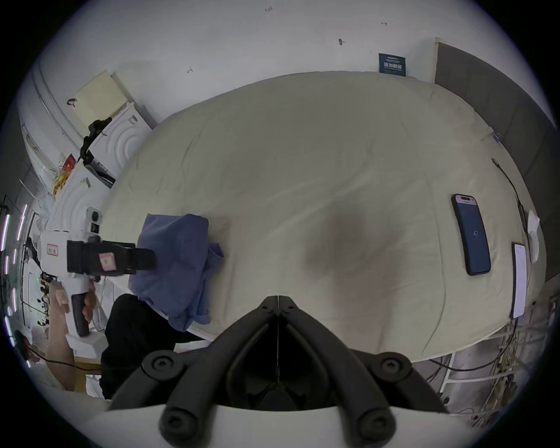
[request] please estimate depth for the surface at (203, 309)
[inches] Round it. Return JSON.
[reply] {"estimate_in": 9}
[request] camera distance: the surface at (340, 118) less than the surface at (317, 302)? Return JSON.
[reply] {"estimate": false}
[request] Which is the more faraway one, the surface at (299, 138) or the surface at (183, 94)? Return JSON.
[reply] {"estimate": "surface at (183, 94)"}
[request] From this vantage point, how far off is the surface at (283, 275), in inches? Round it. Return JSON.
[reply] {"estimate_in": 9}
[request] what is distance between the surface at (299, 138) and the surface at (340, 118)
[inches] Round it. Return JSON.
[reply] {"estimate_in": 5}
